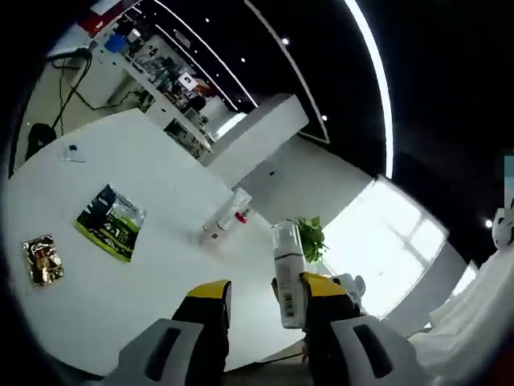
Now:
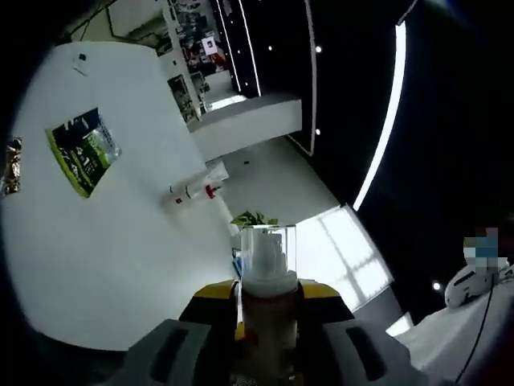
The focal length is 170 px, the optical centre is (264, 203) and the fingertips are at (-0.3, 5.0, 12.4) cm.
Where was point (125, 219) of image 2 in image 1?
[169, 267]
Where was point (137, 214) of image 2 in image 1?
[179, 260]
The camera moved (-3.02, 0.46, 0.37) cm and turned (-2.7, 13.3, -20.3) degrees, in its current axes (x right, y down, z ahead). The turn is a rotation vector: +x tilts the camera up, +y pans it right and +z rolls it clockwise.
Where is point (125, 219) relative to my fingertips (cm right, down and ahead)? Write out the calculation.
Same point in image 1: (169, 267)
Lens distortion: too large to triangulate
Estimated depth ~ 21.1 cm
Right of the camera ~ -23.0 cm
Down from the camera ~ 2.5 cm
From the fingertips = (right, down, depth) - fingertips = (-23.0, 2.5, 21.1) - (-0.3, 5.0, 12.4) = (-22.7, -2.5, 8.7) cm
Between the fingers? no
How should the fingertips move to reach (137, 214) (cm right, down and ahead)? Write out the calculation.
Same point in image 1: (179, 260)
Lens distortion: too large to triangulate
Estimated depth ~ 25.2 cm
Right of the camera ~ -23.7 cm
Down from the camera ~ 2.0 cm
From the fingertips = (right, down, depth) - fingertips = (-23.7, 2.0, 25.2) - (-0.3, 5.0, 12.4) = (-23.4, -3.0, 12.8) cm
Between the fingers? no
